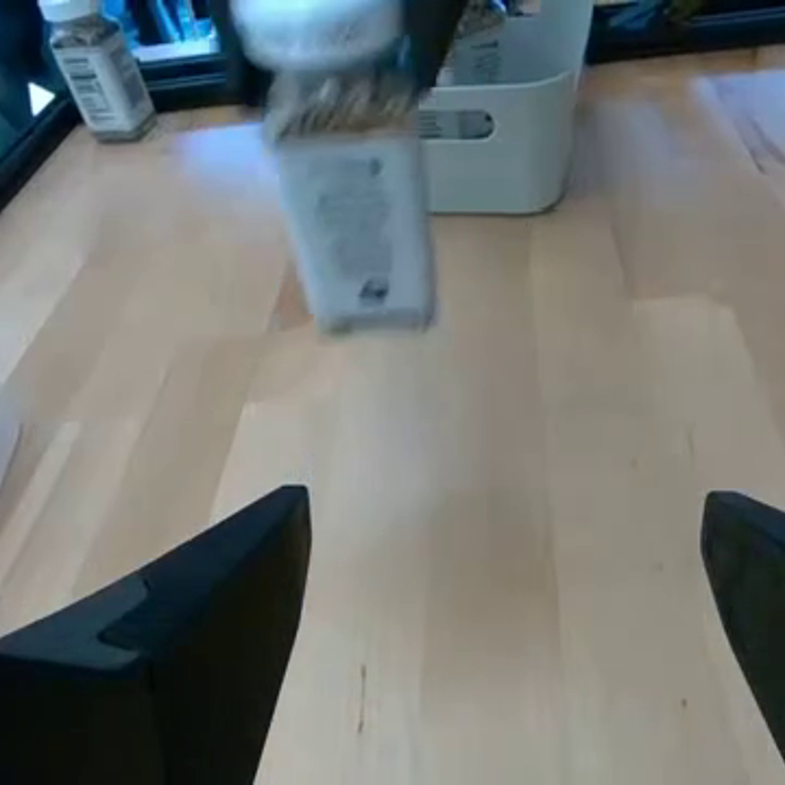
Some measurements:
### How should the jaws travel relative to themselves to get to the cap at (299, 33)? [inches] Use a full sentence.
For the jaws to reach the cap at (299, 33), they need to travel 1.6 inches to the left, 3.2 inches up and 3.5 inches forward.

